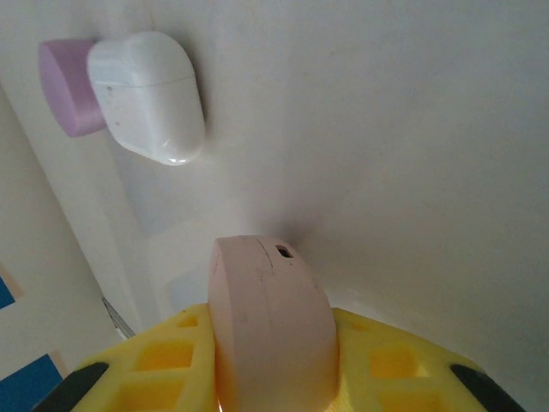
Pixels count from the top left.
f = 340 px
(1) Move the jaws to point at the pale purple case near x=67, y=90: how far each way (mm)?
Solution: 96 millimetres to the left, 51 millimetres up.
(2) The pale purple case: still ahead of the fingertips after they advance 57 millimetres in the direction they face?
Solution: Yes.
